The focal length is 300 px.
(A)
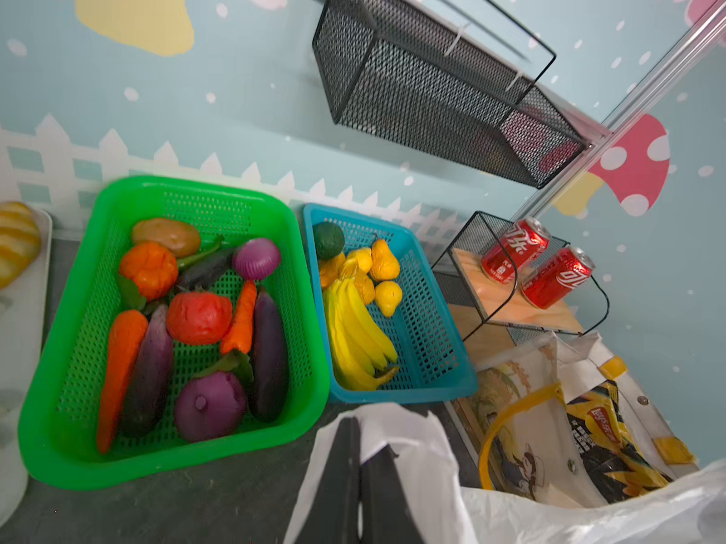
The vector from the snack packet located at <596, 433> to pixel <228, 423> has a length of 46 centimetres.
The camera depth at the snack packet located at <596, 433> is 41 centimetres.
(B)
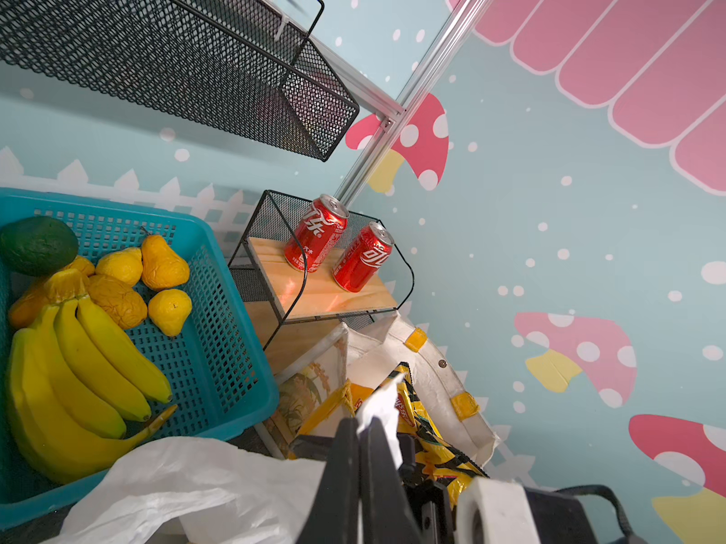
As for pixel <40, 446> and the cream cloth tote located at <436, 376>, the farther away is the cream cloth tote located at <436, 376>.
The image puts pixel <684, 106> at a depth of 45 centimetres.
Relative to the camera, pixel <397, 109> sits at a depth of 66 centimetres.
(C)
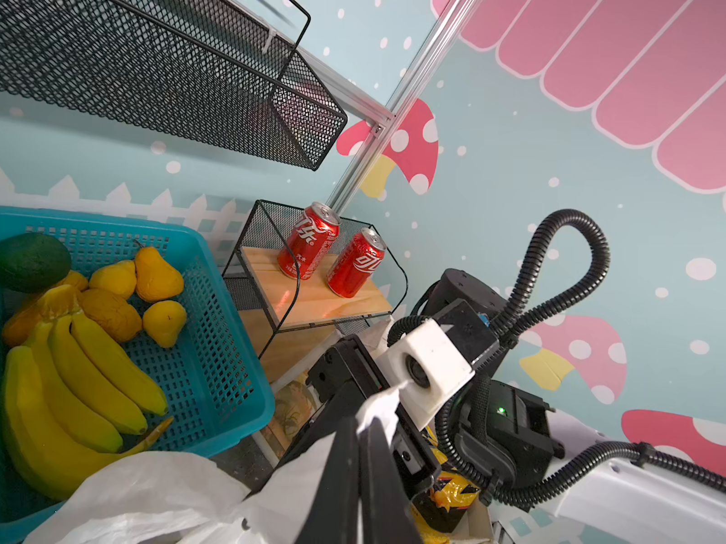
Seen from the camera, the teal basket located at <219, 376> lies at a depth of 45 centimetres.
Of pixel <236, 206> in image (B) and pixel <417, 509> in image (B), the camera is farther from pixel <236, 206> in image (B).
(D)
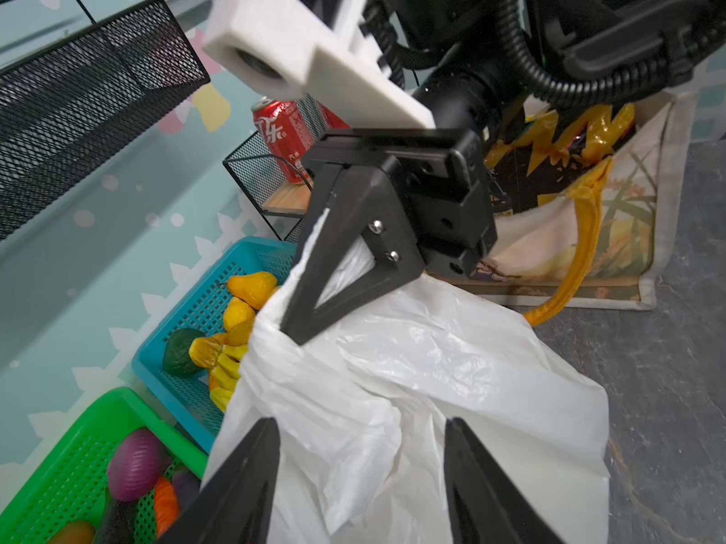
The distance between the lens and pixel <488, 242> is 15 centimetres.
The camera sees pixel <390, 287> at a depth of 16 centimetres.
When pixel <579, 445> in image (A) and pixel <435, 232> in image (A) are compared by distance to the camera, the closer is pixel <579, 445> in image (A).
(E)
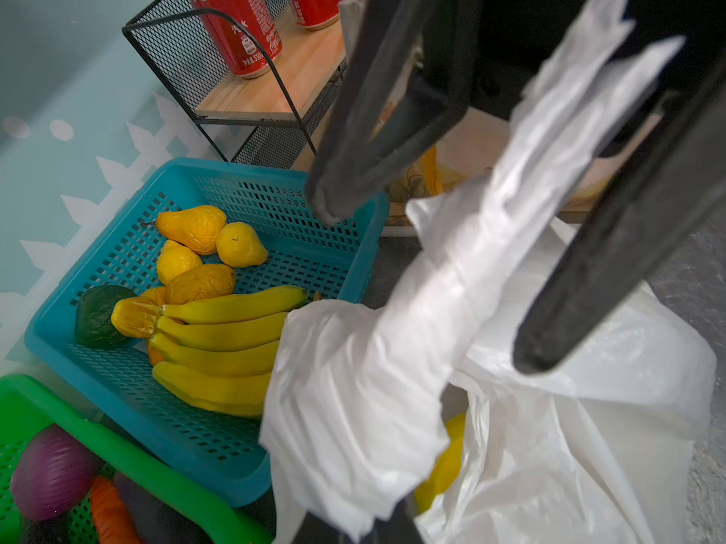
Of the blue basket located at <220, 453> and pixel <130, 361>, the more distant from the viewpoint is pixel <130, 361>.
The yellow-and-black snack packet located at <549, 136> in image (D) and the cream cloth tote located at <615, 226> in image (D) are 10 centimetres apart.
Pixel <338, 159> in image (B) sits 70 centimetres from the camera.
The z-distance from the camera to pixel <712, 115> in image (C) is 43 centimetres.
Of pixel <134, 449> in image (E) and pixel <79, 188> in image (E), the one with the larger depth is pixel <79, 188> in image (E).
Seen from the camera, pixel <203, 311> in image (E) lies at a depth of 35 centimetres.
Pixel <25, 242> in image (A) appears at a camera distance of 37 centimetres.
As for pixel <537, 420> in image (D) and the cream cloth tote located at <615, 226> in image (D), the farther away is the cream cloth tote located at <615, 226> in image (D).
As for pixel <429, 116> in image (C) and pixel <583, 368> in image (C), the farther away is pixel <429, 116> in image (C).
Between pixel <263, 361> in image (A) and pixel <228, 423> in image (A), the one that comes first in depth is pixel <228, 423> in image (A).
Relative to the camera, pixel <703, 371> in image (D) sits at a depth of 29 centimetres.
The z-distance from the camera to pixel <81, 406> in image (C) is 34 centimetres.
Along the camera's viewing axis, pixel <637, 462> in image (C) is 23 centimetres out.
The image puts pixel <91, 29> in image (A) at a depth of 32 centimetres.
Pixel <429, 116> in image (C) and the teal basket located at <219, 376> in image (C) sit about 62 centimetres from each other.
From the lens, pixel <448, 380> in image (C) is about 15 centimetres away.
